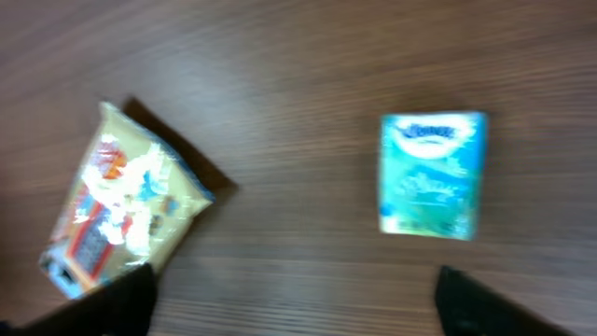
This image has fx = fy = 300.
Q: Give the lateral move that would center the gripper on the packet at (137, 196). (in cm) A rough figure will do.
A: left by 14 centimetres
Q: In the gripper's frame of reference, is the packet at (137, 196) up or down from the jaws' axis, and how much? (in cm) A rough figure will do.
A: down by 6 centimetres
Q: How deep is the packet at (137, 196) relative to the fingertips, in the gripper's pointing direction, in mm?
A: approximately 152 millimetres
